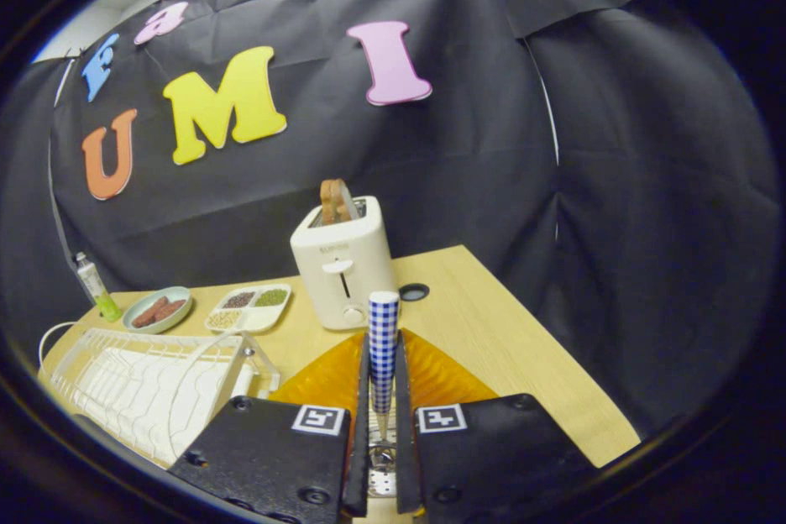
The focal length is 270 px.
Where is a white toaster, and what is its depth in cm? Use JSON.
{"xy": [340, 249], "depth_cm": 31.4}
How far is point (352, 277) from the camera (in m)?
0.322
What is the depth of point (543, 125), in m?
0.627
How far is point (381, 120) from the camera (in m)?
0.594
